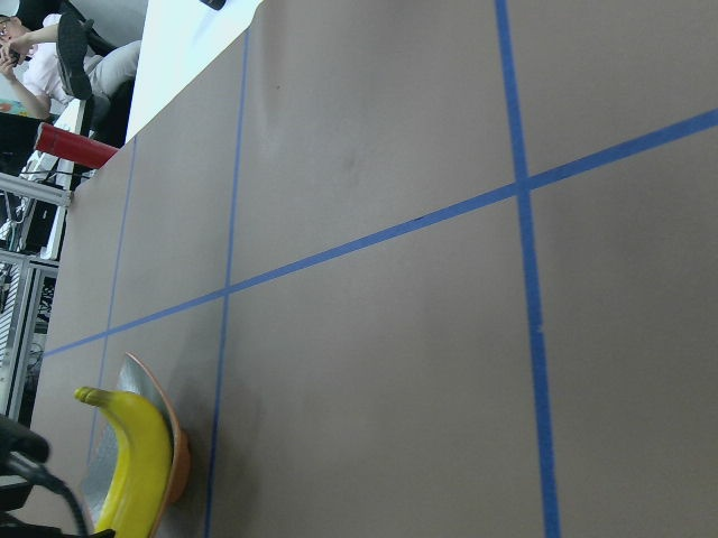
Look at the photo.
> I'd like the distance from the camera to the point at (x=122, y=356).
Roughly 33.2 inches.
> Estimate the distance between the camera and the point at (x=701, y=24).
Roughly 11.9 inches.
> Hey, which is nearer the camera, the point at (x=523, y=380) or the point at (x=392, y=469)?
The point at (x=523, y=380).
